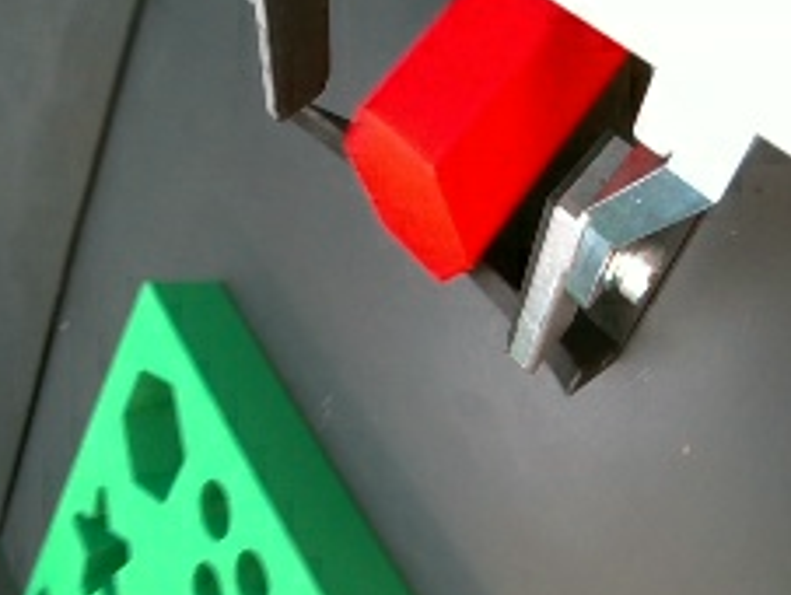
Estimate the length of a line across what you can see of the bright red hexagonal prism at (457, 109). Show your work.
Actual span ≈ 4.6 cm
Edges: (400, 66), (540, 170)
Span in pixels = √((540 - 400)² + (170 - 66)²) = 174 px
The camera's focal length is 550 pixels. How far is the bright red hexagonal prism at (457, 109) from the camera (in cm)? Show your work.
Depth = focal length × actual span / span in pixels = 550 × 4.6 / 174 = 14.5 cm
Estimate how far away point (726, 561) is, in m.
0.190
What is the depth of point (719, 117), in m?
0.083
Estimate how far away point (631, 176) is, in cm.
9.6
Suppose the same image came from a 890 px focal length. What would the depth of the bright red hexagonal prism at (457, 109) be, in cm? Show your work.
Depth = focal length × actual span / span in pixels = 890 × 4.6 / 174 = 23.5 cm
